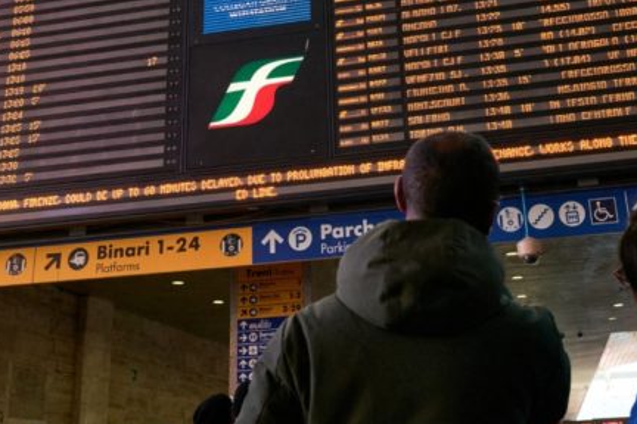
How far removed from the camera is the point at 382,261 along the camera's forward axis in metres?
1.33

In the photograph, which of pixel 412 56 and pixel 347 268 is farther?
pixel 412 56

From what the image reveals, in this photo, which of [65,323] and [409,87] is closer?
[409,87]

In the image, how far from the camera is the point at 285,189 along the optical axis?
220 inches

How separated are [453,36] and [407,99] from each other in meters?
0.58

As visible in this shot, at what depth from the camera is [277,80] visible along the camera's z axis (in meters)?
5.84

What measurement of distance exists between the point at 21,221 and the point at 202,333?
331 inches

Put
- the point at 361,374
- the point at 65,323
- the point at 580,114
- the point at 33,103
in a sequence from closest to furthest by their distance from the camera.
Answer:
the point at 361,374 → the point at 580,114 → the point at 33,103 → the point at 65,323

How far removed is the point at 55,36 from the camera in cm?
636

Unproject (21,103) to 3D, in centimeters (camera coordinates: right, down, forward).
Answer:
(-239, -87, 620)

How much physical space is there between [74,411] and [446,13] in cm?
828

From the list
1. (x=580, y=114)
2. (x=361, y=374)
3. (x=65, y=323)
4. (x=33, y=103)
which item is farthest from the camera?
(x=65, y=323)

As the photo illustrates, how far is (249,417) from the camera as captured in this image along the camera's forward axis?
1.33 meters

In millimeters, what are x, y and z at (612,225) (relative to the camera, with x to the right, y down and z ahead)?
(2036, 97, 5285)

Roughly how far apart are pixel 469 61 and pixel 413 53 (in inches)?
16.1

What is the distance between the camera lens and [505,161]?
5243 millimetres

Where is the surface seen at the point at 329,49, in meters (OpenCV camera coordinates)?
(0.08, -1.23, 5.78)

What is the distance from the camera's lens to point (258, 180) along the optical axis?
18.5 ft

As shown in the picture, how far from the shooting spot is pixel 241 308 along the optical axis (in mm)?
7084

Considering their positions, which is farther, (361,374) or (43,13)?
(43,13)

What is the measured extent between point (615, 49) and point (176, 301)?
749cm

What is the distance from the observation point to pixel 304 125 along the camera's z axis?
18.5 ft

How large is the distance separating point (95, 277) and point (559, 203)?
361 centimetres
